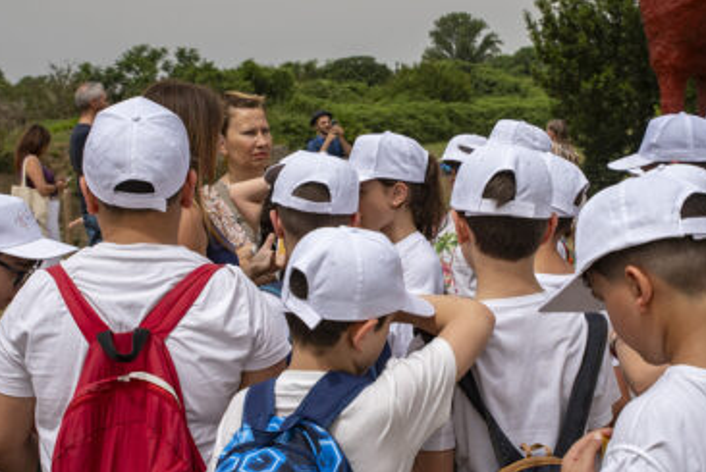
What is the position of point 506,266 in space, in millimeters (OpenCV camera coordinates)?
(374, 75, 2211)

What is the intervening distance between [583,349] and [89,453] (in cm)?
111

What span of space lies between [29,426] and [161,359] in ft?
1.53

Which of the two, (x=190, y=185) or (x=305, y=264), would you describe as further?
(x=190, y=185)

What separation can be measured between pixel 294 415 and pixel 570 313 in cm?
73

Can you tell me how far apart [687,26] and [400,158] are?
6272 mm

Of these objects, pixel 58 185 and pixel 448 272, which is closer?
pixel 448 272

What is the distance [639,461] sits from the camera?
1.40 metres

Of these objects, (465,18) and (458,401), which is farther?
(465,18)

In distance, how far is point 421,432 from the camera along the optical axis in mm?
1867

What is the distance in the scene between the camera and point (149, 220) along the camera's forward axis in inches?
82.5

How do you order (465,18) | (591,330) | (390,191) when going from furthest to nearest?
(465,18) → (390,191) → (591,330)

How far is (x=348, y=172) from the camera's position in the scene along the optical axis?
282cm

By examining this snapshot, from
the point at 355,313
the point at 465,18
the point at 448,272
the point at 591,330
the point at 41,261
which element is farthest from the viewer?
the point at 465,18

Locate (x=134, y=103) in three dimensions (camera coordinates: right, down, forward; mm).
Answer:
(-517, -316, 2184)

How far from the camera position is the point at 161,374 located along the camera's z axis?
1.93m

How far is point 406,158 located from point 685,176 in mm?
1995

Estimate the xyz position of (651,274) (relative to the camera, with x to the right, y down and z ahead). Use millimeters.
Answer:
(507, 65, 1536)

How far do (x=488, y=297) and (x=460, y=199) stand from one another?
248 mm

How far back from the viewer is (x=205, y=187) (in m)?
4.05

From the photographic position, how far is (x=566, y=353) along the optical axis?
6.94ft

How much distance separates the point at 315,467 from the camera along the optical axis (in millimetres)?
1715

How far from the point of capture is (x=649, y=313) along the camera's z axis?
155 centimetres
